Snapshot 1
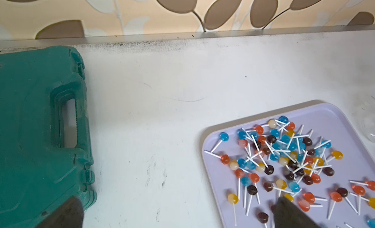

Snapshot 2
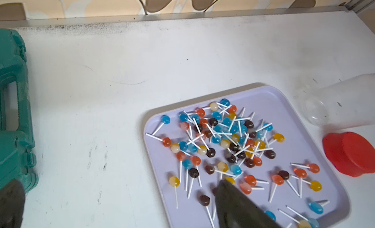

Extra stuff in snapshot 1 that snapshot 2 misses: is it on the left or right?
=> left
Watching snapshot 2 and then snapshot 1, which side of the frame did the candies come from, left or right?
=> left
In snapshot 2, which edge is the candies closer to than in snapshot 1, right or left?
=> left
